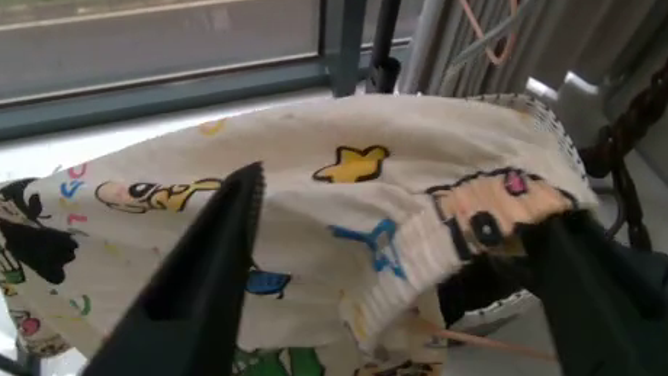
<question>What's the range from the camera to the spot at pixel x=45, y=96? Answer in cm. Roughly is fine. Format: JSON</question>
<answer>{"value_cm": 137}</answer>
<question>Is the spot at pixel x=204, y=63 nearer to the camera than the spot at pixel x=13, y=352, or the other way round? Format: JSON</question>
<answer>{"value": "spot at pixel x=13, y=352"}</answer>
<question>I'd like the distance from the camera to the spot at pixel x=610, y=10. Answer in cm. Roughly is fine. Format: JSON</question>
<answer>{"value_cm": 139}</answer>
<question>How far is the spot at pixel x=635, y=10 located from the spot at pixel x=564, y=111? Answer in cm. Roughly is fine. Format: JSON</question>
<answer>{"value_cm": 35}</answer>
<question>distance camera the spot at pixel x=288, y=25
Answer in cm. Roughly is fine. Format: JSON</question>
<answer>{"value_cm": 144}</answer>
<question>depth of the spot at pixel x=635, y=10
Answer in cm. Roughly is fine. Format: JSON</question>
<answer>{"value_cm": 139}</answer>
